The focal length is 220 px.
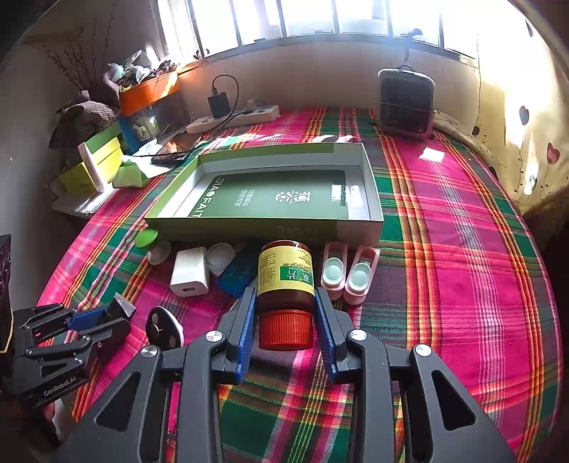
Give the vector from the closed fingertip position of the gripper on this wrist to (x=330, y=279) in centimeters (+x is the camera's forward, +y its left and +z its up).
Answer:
(1.9, -3.2, 0.8)

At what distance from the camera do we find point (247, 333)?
0.276 feet

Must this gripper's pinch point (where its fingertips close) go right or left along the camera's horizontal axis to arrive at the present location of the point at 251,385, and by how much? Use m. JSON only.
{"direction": "left", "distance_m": 0.023}

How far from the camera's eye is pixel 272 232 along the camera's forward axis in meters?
0.19

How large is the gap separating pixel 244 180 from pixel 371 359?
27.0 cm

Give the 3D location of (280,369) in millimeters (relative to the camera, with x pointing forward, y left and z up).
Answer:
(129, 2, -88)

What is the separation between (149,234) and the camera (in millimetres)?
201

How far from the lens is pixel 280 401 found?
114mm

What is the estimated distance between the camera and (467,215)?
19.1 cm

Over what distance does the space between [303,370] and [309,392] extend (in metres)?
0.02

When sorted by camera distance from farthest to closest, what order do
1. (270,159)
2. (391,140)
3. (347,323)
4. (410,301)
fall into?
(391,140), (270,159), (410,301), (347,323)

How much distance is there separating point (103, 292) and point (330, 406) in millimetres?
267

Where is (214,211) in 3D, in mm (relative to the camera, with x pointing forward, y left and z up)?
(252, 81, 32)

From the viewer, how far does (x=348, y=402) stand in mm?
106

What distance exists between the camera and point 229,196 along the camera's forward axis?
0.882 ft

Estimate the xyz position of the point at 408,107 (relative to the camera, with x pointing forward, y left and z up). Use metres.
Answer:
(0.294, -0.225, 0.236)

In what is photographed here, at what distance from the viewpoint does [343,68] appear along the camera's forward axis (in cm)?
42.3

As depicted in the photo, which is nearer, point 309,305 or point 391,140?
point 309,305

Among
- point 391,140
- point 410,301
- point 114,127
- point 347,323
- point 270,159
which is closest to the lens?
point 347,323

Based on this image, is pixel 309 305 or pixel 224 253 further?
pixel 224 253

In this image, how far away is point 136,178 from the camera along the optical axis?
0.34 metres

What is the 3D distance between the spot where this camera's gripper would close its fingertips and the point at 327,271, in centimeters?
4.1

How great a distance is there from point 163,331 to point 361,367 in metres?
0.14

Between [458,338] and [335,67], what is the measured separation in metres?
0.61

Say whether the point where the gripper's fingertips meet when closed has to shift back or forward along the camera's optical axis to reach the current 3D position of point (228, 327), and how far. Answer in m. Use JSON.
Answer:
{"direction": "back", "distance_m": 0.043}

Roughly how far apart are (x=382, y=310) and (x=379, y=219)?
7.1cm

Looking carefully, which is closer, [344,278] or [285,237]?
[344,278]
